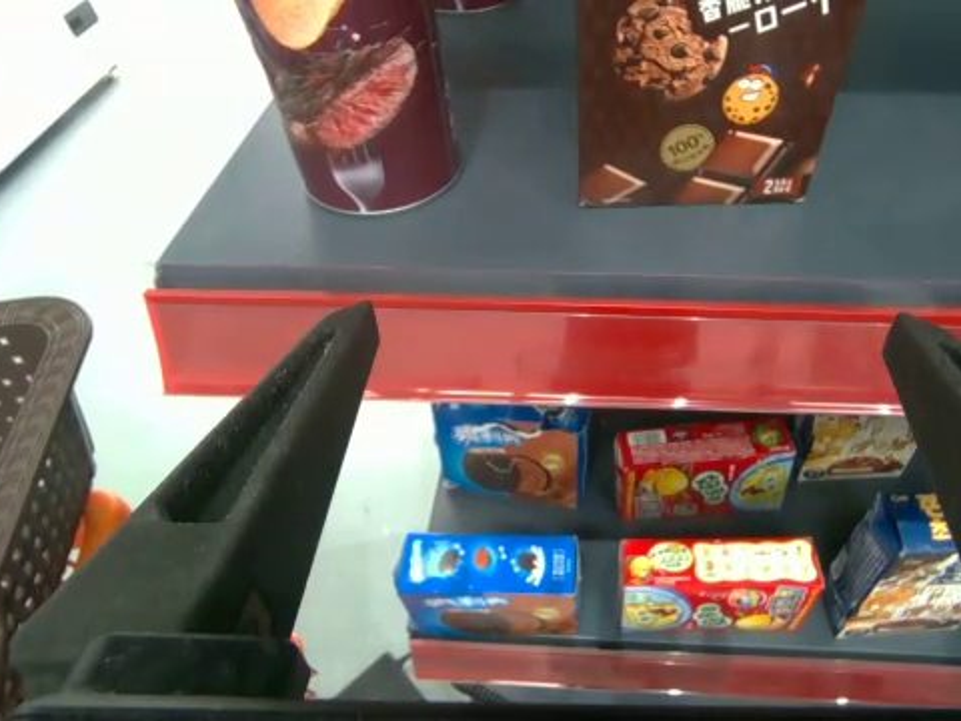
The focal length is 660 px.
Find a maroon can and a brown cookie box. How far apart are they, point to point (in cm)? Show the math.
Maroon can: at (349, 57), depth ~ 20.3 cm
Brown cookie box: at (661, 63), depth ~ 20.9 cm
Gap in the image plane ~ 9.8 cm
Depth gap = 20.9 - 20.3 = 0.6 cm
Total distance = sqrt(gap in the image plane**2 + depth gap**2) = sqrt(9.8**2 + 0.6**2) = 9.8 cm
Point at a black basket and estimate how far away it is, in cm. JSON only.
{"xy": [15, 451], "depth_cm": 25.7}
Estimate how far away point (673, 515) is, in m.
0.599
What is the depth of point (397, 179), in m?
0.240
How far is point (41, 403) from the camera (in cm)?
27.1
